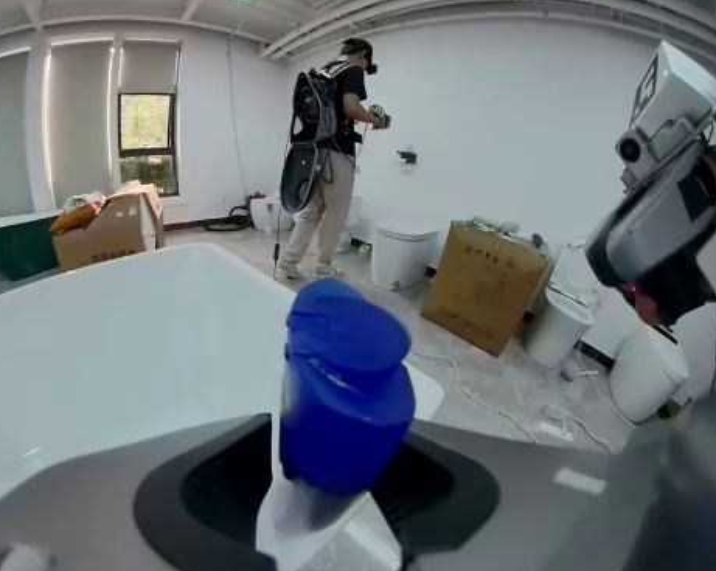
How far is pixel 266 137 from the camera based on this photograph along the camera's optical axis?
3082 mm

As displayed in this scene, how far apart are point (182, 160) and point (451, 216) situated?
336.2cm

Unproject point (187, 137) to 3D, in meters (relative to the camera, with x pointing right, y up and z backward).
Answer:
(-2.173, 2.047, -2.334)

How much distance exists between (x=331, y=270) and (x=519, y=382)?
5.173 feet

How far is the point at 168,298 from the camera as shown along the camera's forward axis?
499 millimetres

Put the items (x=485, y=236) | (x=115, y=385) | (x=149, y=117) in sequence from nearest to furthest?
(x=115, y=385) < (x=485, y=236) < (x=149, y=117)

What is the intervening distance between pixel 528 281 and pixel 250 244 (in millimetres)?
2467

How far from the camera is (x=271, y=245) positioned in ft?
7.994

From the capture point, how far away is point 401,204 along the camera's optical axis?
246.8 centimetres

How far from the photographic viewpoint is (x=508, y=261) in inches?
47.18

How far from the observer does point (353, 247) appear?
2875 millimetres

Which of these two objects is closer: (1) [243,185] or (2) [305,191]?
(2) [305,191]

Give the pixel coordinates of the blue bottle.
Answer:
(344,388)

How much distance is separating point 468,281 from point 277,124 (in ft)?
11.612

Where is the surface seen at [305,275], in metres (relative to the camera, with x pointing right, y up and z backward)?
(-0.433, 0.087, -1.889)

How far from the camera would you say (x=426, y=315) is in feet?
5.393

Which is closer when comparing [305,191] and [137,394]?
[137,394]

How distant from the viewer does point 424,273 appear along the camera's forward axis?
2.404 m
